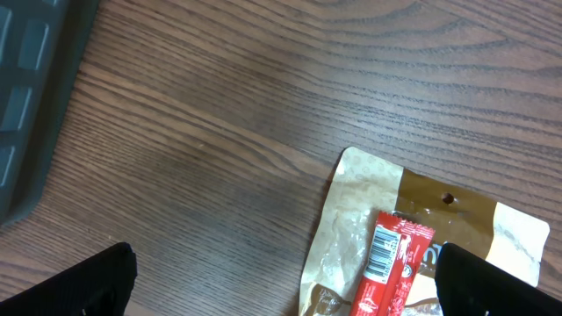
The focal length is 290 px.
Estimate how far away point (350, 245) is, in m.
0.19
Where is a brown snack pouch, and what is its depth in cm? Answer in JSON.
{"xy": [375, 187], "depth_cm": 19.3}
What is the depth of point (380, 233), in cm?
17.4
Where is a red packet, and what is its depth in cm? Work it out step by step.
Location: (402, 237)
Edge pixels: (367, 263), (414, 277)
Span in the image = sqrt((414 - 367)**2 + (277 - 263)**2) = 49 px
True span ~ 2.9 cm
Distance from the camera = focal length * true span / span in the image = 290 * 2.9 / 49 = 17.2 cm
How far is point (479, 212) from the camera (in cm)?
19.2
